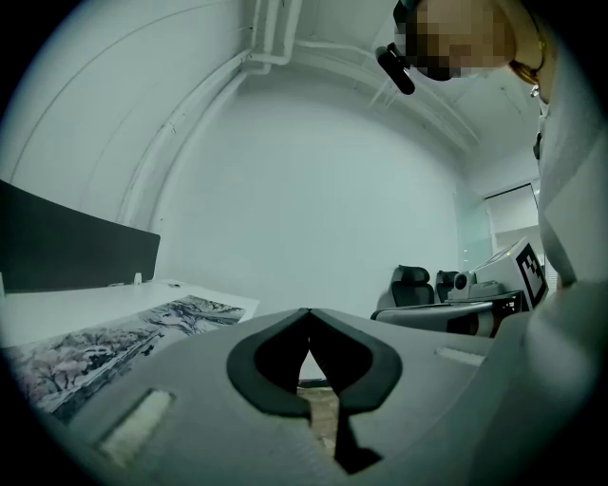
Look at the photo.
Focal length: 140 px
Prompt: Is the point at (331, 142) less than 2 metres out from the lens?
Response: Yes.

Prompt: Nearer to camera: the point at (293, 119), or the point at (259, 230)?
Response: The point at (259, 230).

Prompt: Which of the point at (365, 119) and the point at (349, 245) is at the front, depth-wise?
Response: The point at (349, 245).

